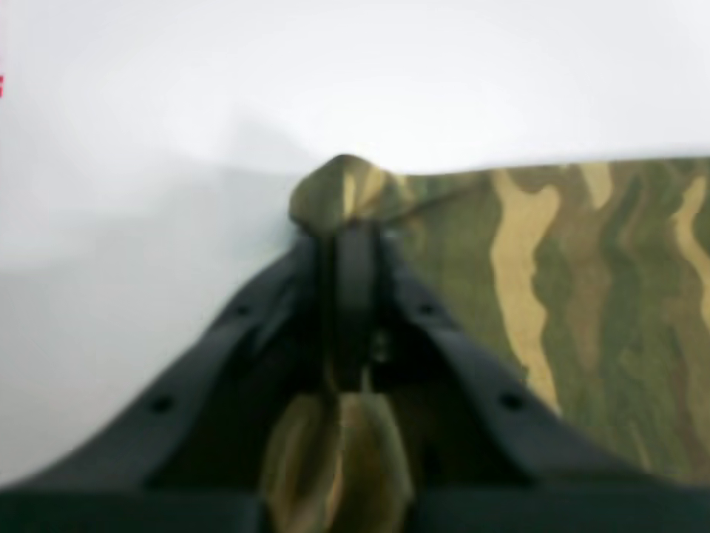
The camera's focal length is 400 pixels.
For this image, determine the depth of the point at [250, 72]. 14.0 cm.
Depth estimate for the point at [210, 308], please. 13.0 cm.
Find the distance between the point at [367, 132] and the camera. 14.5 cm.
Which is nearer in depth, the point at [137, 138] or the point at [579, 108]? The point at [137, 138].
